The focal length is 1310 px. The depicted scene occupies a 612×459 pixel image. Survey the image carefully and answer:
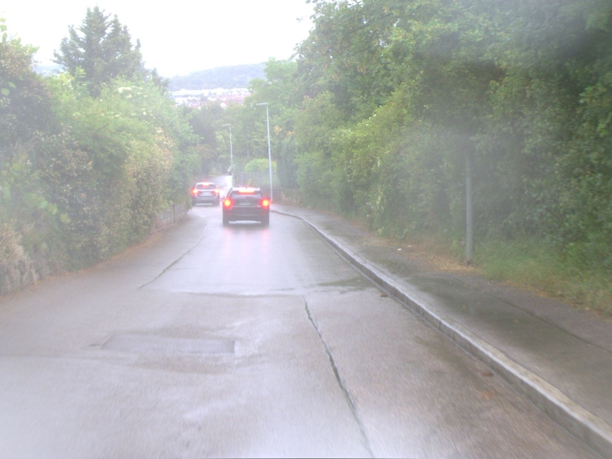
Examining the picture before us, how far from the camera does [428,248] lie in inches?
1017

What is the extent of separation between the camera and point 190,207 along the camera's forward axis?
5100 cm

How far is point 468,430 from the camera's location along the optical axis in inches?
326

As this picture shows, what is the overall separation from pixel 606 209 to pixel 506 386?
5213 millimetres

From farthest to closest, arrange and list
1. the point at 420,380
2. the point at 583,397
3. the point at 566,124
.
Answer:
1. the point at 566,124
2. the point at 420,380
3. the point at 583,397

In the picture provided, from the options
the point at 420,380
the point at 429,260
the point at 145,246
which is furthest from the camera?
the point at 145,246

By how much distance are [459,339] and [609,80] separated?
10.5 ft

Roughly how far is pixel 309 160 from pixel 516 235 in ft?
146

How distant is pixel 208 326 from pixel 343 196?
46.6 m

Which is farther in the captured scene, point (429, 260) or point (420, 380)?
point (429, 260)

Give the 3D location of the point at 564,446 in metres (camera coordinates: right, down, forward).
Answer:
(1.55, 1.29, 7.84)

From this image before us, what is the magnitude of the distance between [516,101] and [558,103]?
138 centimetres

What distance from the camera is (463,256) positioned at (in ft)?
76.7

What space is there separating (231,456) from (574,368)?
3380 mm

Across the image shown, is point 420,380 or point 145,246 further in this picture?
point 145,246

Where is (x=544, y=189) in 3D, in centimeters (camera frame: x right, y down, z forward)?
(321, -54, 1765)

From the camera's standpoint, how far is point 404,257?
78.7 feet

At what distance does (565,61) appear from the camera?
15647 millimetres

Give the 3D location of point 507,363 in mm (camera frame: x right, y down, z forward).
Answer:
(1629, 1081, 10638)

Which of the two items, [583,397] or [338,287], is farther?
[338,287]

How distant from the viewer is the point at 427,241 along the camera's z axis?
93.3 feet

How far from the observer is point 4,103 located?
22.7 m

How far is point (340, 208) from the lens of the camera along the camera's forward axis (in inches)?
2165
